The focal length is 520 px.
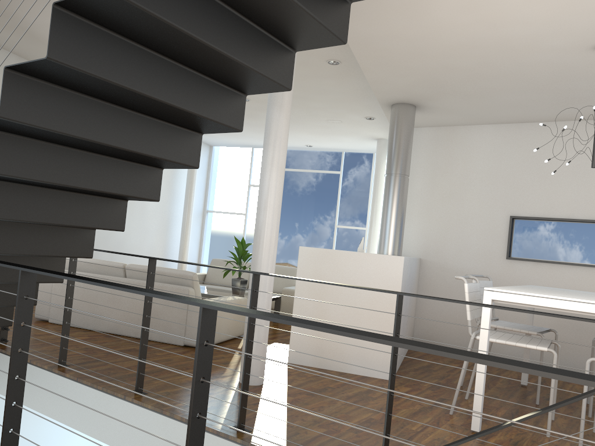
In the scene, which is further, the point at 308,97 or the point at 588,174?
the point at 308,97

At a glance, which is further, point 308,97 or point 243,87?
point 308,97

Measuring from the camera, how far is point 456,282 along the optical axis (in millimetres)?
5055

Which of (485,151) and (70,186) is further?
(485,151)

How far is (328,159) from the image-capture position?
829cm

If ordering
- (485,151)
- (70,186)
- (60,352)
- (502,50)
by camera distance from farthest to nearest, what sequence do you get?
1. (485,151)
2. (502,50)
3. (60,352)
4. (70,186)

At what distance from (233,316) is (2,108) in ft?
9.43

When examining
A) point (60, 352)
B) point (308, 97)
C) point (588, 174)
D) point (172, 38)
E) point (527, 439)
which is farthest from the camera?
point (308, 97)

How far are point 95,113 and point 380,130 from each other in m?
5.02

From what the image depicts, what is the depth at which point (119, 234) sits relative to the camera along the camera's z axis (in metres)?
6.71

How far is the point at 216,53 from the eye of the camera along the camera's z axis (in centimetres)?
182

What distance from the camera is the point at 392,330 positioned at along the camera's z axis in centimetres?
350

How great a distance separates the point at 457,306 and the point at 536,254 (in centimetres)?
87

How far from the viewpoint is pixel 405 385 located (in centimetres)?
338

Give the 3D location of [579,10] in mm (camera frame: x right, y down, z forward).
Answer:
(1454, -1167, 2655)

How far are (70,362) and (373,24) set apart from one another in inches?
108

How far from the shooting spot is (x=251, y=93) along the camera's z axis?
2.27 m

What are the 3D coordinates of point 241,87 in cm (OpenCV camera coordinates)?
(-24, -64, 220)

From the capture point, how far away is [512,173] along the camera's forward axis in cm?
484

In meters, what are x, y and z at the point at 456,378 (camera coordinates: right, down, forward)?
(1.15, 1.03, 3.73)

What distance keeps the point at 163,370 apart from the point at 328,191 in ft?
18.0

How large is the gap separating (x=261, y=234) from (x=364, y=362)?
1214mm

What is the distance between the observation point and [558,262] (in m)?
4.57
